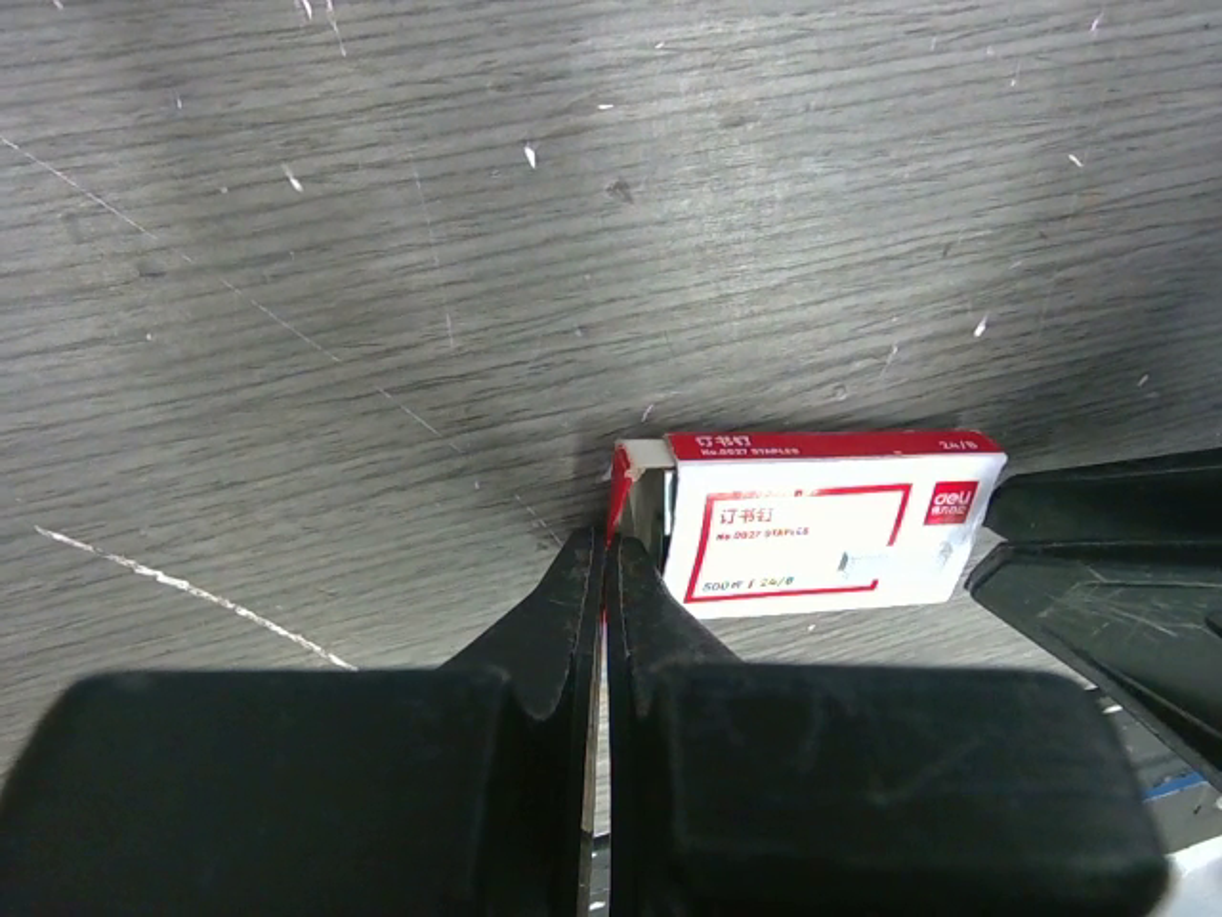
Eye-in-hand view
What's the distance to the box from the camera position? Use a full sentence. The box is at a depth of 0.140 metres.
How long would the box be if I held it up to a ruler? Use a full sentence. A ruler laid along the box would read about 0.077 metres.
